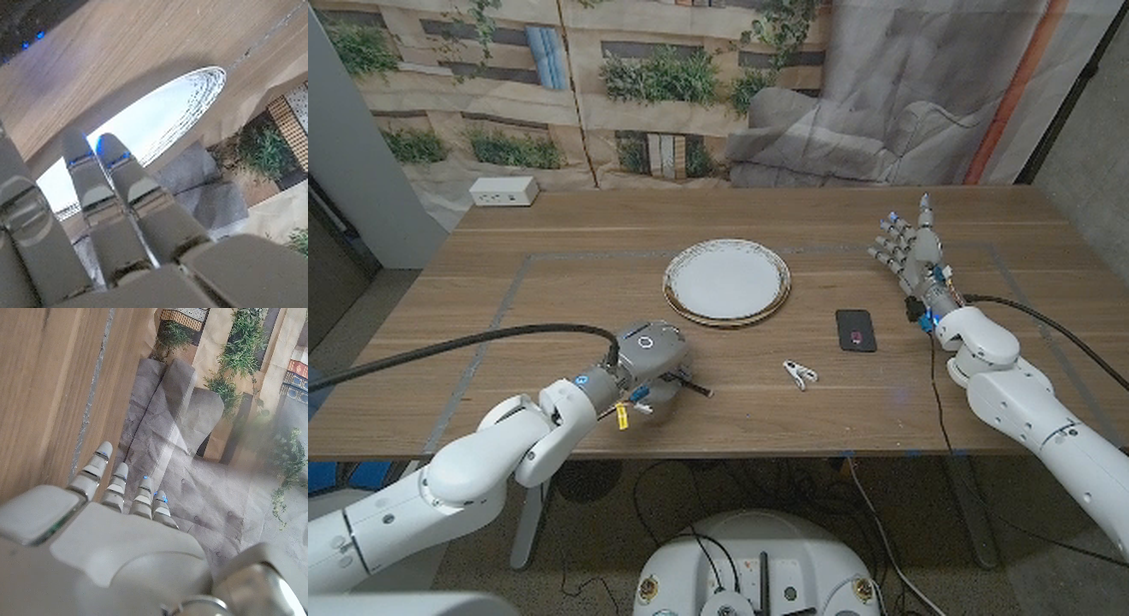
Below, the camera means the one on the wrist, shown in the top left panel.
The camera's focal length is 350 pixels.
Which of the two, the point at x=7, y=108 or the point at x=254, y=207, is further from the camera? the point at x=254, y=207
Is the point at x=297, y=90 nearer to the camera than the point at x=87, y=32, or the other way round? the point at x=87, y=32
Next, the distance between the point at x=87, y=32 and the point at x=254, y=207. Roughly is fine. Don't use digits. fifty-five centimetres
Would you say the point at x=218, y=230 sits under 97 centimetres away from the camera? yes
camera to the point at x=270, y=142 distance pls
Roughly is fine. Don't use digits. sixty-six centimetres
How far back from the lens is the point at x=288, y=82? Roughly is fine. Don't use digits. sixty-six centimetres
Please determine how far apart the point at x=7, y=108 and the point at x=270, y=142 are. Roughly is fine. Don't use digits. fifty-four centimetres
